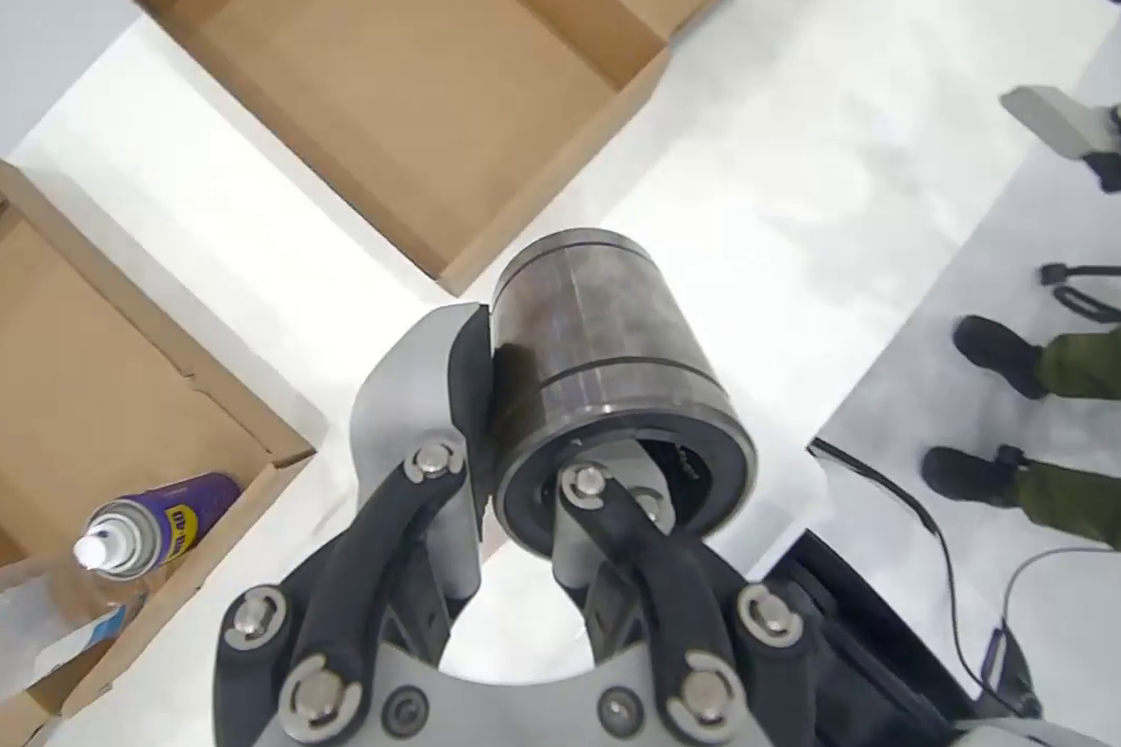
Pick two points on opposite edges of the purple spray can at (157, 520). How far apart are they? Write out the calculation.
Actual span ≈ 4.2 cm
Edges: (145, 491), (175, 560)
Apparent span = √((175 − 145)² + (560 − 491)²) = 75 px
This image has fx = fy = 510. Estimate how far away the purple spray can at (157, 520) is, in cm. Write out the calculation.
Depth = focal length × actual span ÷ apparent span = 510 × 4.2 ÷ 75 = 28.6 cm
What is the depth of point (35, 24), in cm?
116.9
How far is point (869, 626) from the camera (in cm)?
78.9
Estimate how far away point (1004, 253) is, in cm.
115.8
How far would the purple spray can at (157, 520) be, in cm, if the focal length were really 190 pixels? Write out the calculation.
Depth = focal length × actual span ÷ apparent span = 190 × 4.2 ÷ 75 = 10.6 cm
